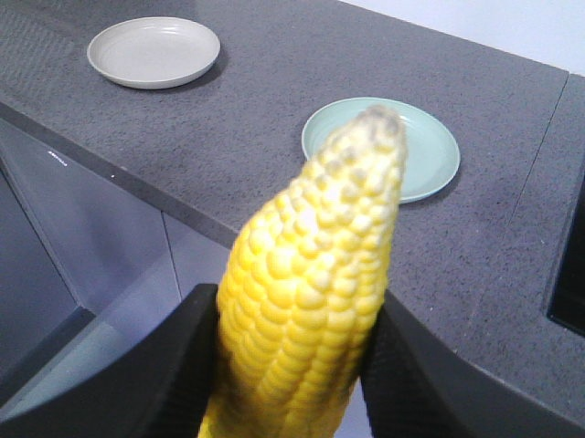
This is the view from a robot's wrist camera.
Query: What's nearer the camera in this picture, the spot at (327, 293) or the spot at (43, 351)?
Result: spot at (327, 293)
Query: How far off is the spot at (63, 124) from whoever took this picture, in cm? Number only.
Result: 62.3
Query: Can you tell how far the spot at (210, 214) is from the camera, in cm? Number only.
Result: 52.2
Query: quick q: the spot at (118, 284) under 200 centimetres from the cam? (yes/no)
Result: Yes
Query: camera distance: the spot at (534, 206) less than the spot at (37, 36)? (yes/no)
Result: Yes
